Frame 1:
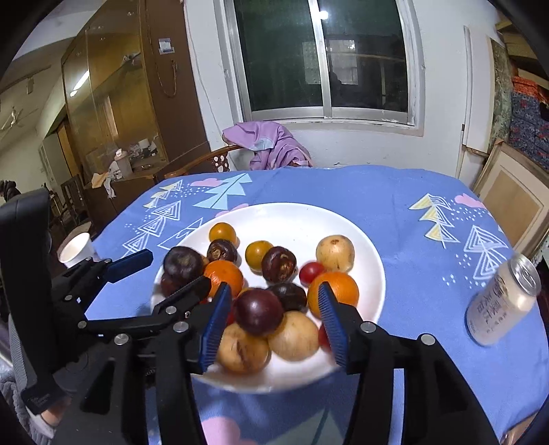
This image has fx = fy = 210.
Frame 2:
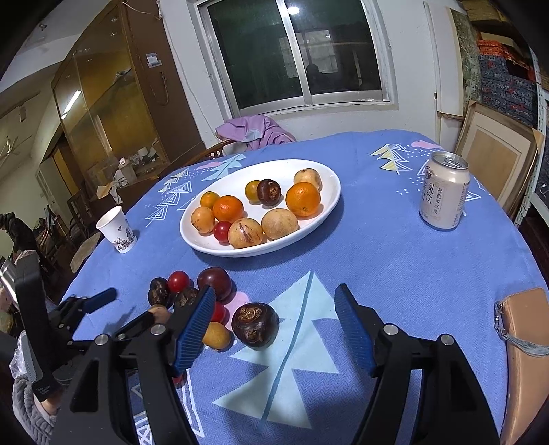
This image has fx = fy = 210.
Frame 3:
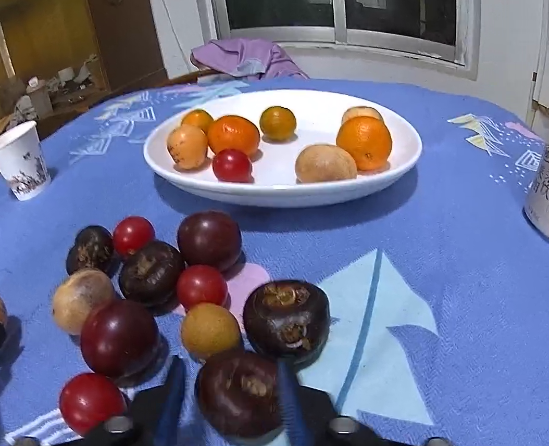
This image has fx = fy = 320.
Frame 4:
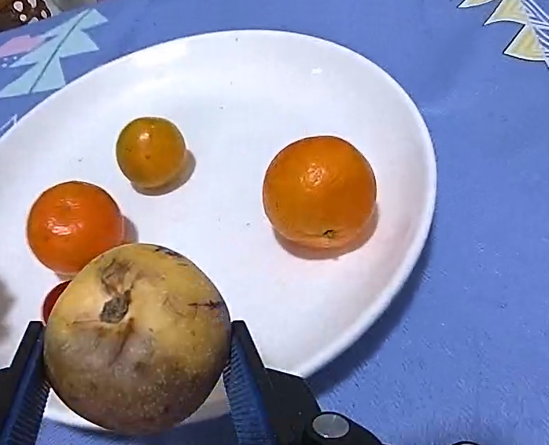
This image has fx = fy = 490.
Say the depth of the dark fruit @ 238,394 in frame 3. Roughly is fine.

About 0.10 m

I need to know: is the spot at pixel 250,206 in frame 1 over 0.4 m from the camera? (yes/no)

No

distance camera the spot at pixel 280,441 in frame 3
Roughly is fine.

About 0.11 m

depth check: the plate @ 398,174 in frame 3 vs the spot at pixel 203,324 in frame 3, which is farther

The plate @ 398,174 in frame 3

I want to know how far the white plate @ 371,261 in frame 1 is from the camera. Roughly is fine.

About 0.21 m

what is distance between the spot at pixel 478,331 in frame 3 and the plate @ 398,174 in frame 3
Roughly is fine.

About 0.12 m

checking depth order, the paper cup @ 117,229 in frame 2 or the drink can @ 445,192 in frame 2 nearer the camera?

The drink can

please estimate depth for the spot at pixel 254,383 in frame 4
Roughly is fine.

About 0.09 m

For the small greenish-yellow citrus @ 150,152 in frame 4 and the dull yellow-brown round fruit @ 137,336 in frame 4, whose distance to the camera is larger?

The small greenish-yellow citrus

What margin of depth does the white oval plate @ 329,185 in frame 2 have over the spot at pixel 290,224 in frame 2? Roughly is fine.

About 0.06 m

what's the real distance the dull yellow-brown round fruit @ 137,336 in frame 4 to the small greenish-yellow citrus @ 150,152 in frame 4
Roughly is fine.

About 0.16 m

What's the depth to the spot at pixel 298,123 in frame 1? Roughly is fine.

About 1.15 m

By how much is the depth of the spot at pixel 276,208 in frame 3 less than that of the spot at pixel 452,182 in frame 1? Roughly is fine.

0.10 m

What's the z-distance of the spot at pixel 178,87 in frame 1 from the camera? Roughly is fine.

About 0.92 m

